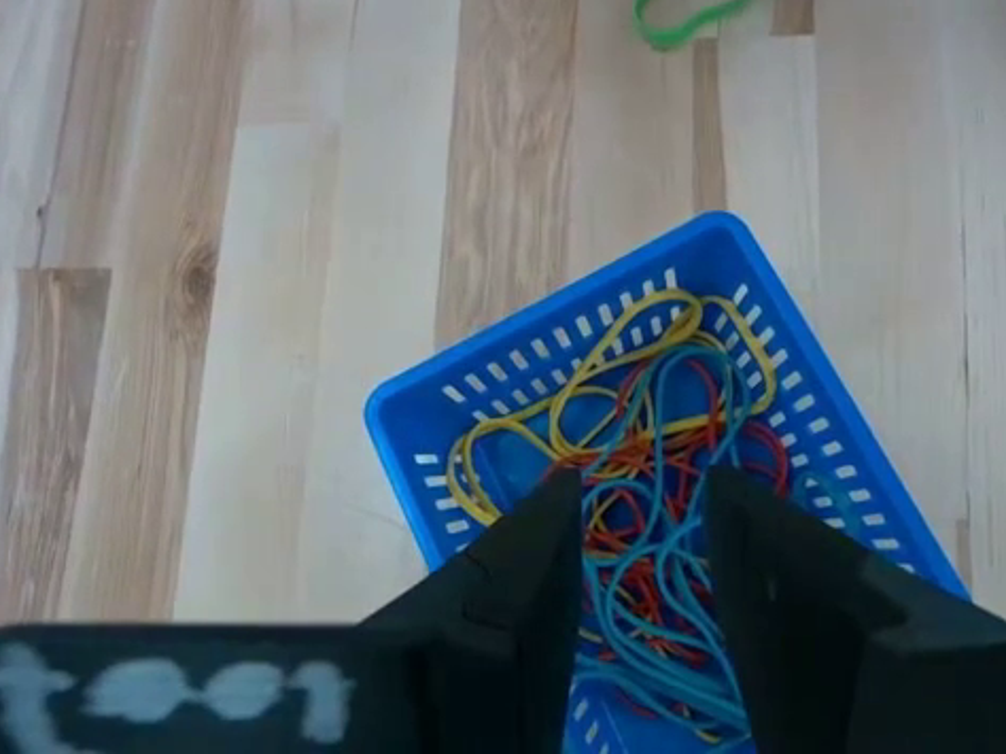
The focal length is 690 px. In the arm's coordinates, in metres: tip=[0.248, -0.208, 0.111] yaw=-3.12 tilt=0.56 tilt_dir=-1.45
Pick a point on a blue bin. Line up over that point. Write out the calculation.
Blue bin: pixel (489, 374)
Spot straight below the gripper: (641, 512)
Offset right in the image ≈ -0.043 m
Offset up in the image ≈ 0.039 m
Image right, in the arm's axes = (cos(yaw), sin(yaw)) = (cos(-3.12), sin(-3.12)) = (-1.000, -0.022)
Image up, in the arm's axes = (-sin(yaw), cos(yaw)) = (0.022, -1.000)
Move = offset right × image right + offset up × image up = -0.043 × (-1.000, -0.022) + 0.039 × (0.022, -1.000) = (0.044, -0.038) m
New position = tip + move = (0.248, -0.208) + (0.044, -0.038) = (0.292, -0.246) m
Distance to move = √(0.044² + (-0.038)²) = 0.058 m
Lined up to begin with (within 0.02 m)? 0.058 ≥ 0.02, so no
